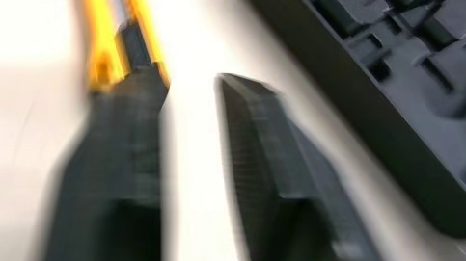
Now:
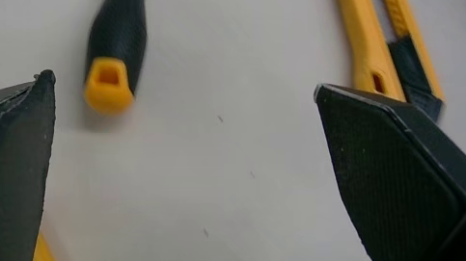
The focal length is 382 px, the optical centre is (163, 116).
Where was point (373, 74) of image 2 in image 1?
[101, 56]
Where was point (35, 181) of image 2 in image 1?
on the gripper
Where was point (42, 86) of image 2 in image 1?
on the gripper
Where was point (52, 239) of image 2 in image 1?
out of view
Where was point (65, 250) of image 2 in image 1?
out of view
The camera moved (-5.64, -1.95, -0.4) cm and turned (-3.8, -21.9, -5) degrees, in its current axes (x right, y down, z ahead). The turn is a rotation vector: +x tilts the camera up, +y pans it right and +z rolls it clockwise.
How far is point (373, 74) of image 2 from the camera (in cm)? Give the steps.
In image 1: (101, 56)
Lens distortion: small
With the camera's turn undone = (101, 56) rotated by (3.8, 21.9, 5) degrees = (256, 30)
Parallax in x = 256 − 373 = -117 px
Pixels from centre = 256 − 163 = 93 px
Depth = (focal length × move right − pixels from centre × move ahead) ÷ parallax = (382 × (-5.64) − 93 × (-0.4)) ÷ (-117) = (-2154.48 − (-37.2)) ÷ (-117) = -2117.28 ÷ (-117) = 18.1 cm
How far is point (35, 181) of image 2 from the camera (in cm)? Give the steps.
In image 1: it moves with the camera, so can't triangulate
Depth by eye ≈ 8.0 cm
